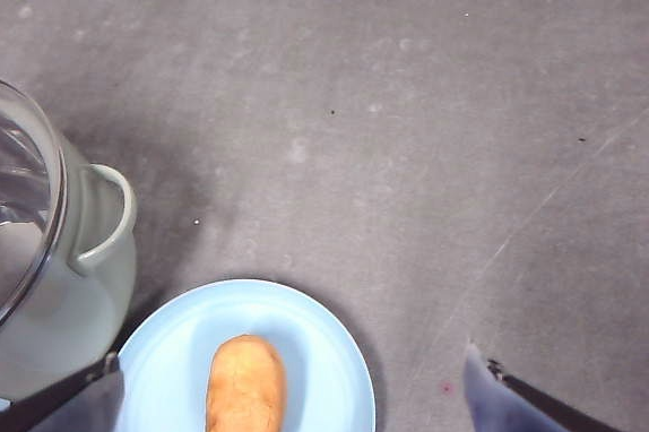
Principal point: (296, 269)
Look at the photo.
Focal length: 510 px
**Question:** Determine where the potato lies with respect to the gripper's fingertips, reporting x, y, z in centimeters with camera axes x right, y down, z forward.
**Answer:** (-3.3, 5.5, 20.5)

